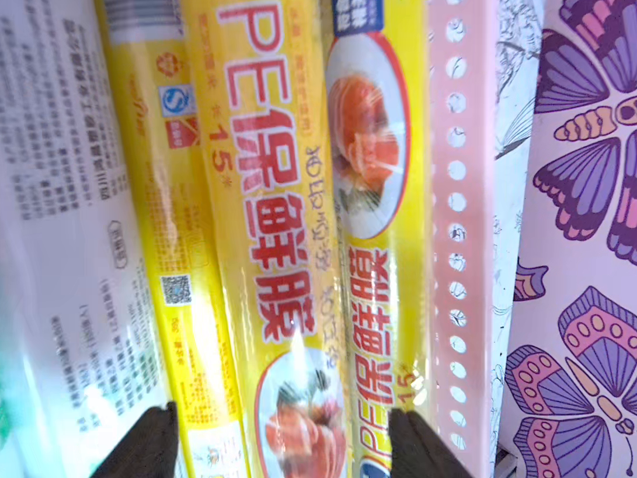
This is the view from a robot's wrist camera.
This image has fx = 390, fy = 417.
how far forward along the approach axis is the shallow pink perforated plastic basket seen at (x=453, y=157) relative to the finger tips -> approx. 91mm
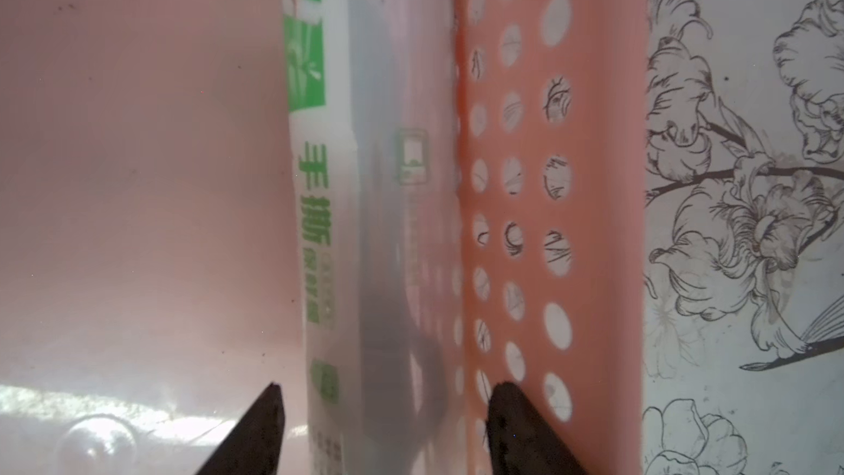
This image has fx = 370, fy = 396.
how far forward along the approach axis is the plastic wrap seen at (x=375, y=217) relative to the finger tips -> approx. 14mm
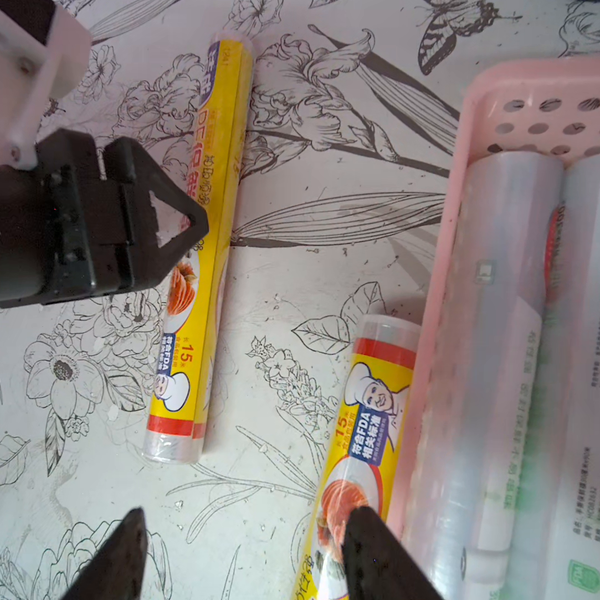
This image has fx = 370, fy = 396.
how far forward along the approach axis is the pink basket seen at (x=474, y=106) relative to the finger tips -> approx. 137mm
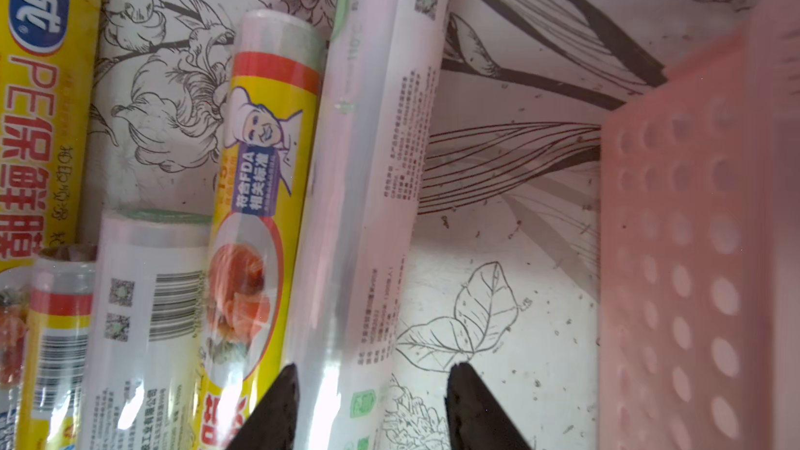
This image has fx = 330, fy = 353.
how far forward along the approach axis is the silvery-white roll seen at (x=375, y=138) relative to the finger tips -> approx. 55mm
